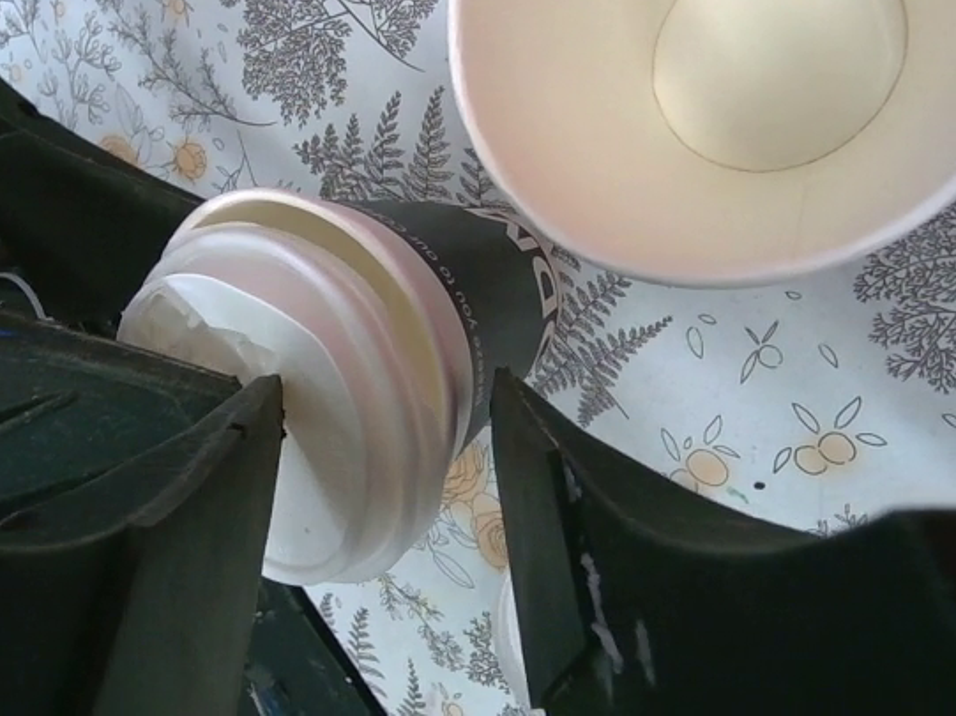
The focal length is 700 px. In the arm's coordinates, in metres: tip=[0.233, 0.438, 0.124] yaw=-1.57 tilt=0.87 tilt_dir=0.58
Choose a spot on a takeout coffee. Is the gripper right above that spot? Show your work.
Takeout coffee: pixel (357, 380)
Going straight down, the gripper lands at: (386, 388)
Error right in the image ≈ 0.004 m
Error up in the image ≈ 0.007 m
Image right, in the arm's axes = (cos(yaw), sin(yaw)) = (cos(-1.57), sin(-1.57)) = (0.001, -1.000)
Image up, in the arm's axes = (-sin(yaw), cos(yaw)) = (1.000, 0.001)
Move = error right * image right + error up * image up = 0.004 * (0.001, -1.000) + 0.007 * (1.000, 0.001) = (0.007, -0.004) m
Goal = tip + move = (0.233, 0.438) + (0.007, -0.004) = (0.240, 0.434) m
Distance to move = sqrt(0.007^2 + (-0.004)^2) = 0.008 m
Lined up (within 0.02 m)? 0.008 < 0.02, so yes
